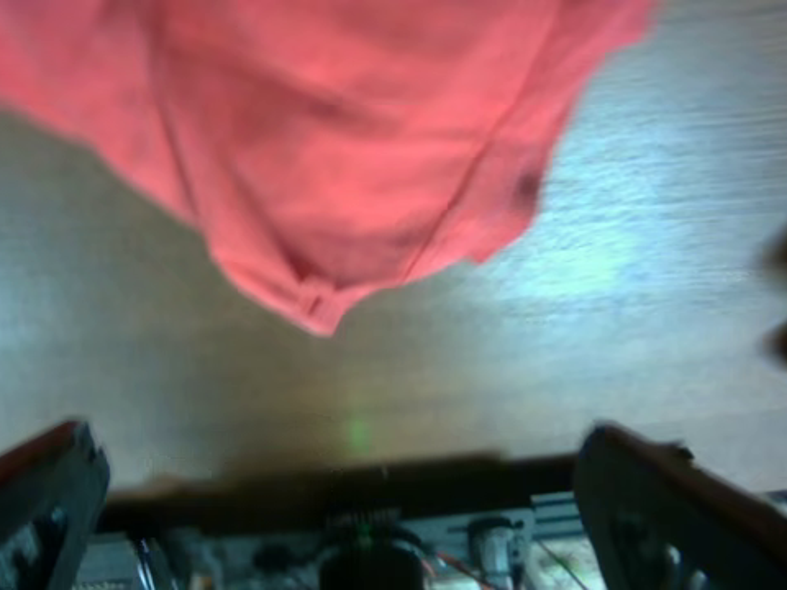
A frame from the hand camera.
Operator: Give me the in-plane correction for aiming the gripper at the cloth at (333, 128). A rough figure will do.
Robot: 0 cm left; 5 cm up.
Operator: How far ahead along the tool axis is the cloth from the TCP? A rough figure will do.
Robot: 11 cm.
